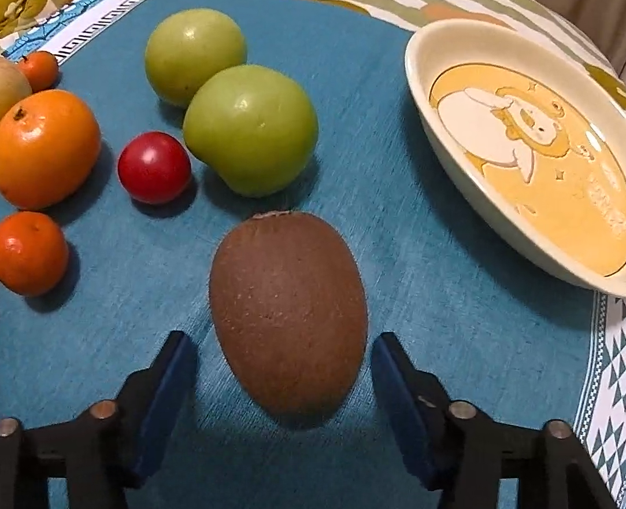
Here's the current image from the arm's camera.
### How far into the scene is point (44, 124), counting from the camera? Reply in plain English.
The depth is 112 mm.

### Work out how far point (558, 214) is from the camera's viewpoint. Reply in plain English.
Somewhere near 156 mm.

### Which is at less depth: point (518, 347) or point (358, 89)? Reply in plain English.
Point (518, 347) is closest.

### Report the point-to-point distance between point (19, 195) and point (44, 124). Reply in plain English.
34 mm

